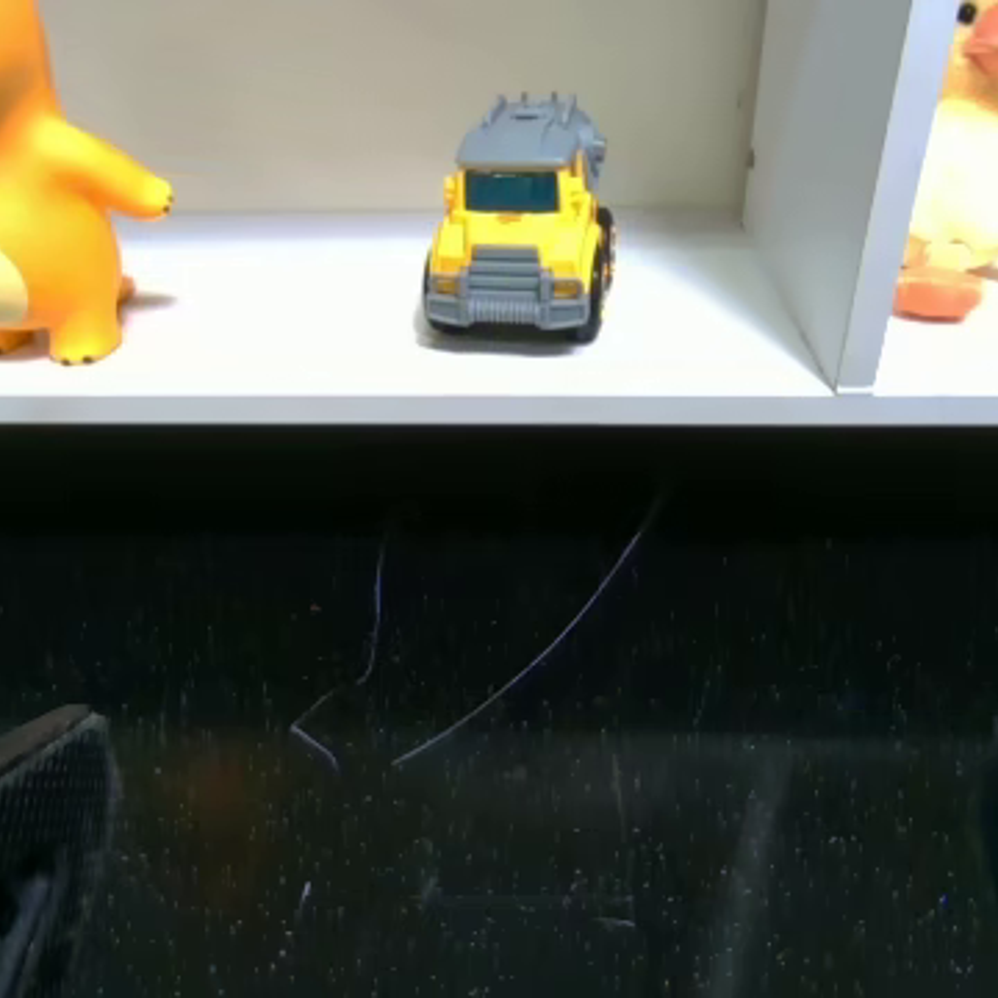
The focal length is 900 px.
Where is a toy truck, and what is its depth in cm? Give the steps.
Pixel: (519, 264)
Edge pixels: (516, 324), (530, 100)
Span in the image = sqrt((530 - 516)^2 + (324 - 100)^2) = 224 px
Real span ≈ 7.9 cm
Depth = focal length * real span / span in the image = 900 * 7.9 / 224 = 31.7 cm
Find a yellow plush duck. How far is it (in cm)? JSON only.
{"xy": [988, 181], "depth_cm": 34.0}
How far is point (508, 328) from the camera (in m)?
0.341
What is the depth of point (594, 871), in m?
0.258
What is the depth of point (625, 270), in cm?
38.7
